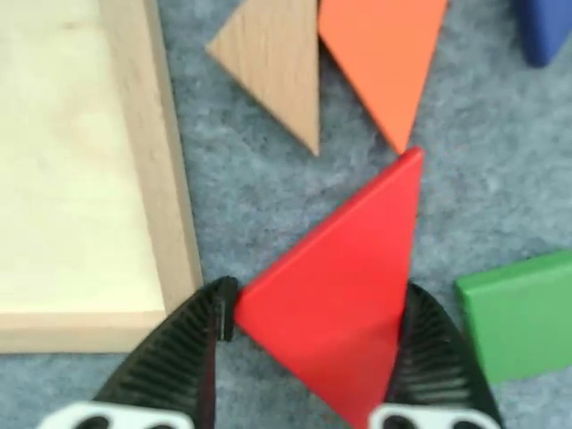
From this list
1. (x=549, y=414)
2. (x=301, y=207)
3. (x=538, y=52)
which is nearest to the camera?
(x=538, y=52)

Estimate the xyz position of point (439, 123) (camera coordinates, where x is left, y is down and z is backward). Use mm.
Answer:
(-35, -23, -101)

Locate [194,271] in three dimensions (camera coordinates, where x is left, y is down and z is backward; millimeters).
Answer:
(29, 16, -112)

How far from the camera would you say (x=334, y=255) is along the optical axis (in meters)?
0.11

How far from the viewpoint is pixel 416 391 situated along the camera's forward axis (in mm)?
80

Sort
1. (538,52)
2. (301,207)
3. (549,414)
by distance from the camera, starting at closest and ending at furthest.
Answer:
(538,52), (301,207), (549,414)

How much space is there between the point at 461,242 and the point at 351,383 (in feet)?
0.17

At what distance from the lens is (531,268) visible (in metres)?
0.11

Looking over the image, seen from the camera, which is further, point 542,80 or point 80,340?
point 80,340

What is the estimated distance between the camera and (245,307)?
0.11 m

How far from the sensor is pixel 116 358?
134mm

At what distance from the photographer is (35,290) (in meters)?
0.12

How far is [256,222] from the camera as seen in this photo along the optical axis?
4.46 inches

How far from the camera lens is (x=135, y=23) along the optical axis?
87 mm

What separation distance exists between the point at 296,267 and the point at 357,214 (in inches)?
0.86

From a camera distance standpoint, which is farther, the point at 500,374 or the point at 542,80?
the point at 500,374

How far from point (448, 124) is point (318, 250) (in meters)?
0.05

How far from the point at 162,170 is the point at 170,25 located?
1.35 inches

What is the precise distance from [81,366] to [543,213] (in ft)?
0.49

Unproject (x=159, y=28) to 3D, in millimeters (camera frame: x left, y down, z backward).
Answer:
(31, -42, -91)

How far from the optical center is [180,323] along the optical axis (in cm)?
9.7

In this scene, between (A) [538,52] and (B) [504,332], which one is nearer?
(A) [538,52]

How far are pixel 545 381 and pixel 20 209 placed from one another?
0.17 metres
